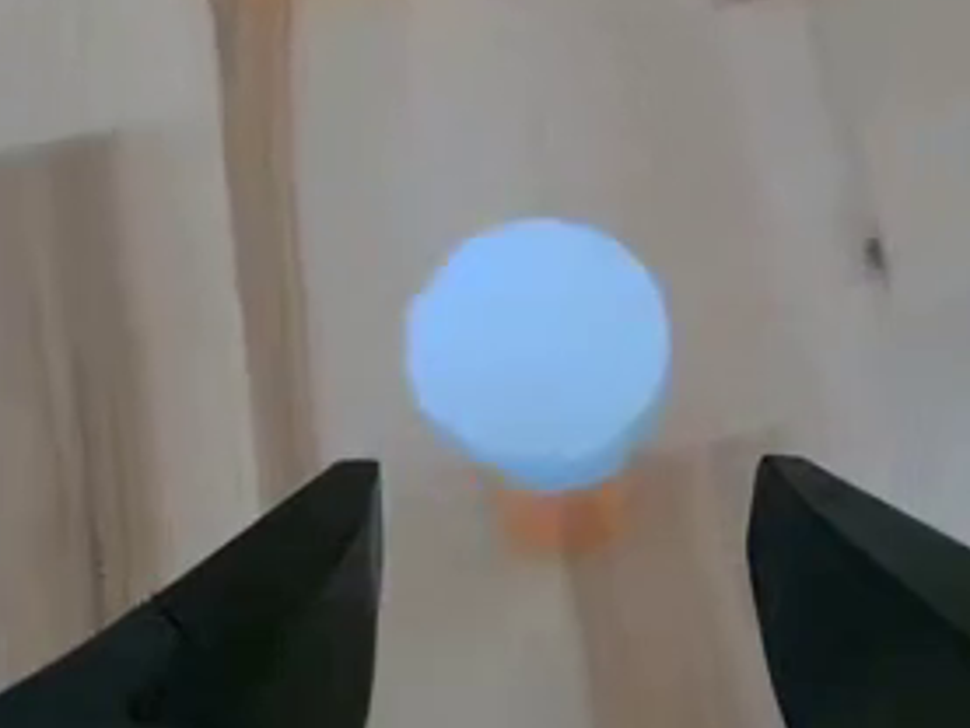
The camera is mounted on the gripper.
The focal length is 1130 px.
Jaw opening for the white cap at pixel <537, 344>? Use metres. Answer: From the image, the width of the white cap at pixel <537, 344> is estimated at 0.026 m.
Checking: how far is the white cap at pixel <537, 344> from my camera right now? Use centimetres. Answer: The depth of the white cap at pixel <537, 344> is 11.0 cm.
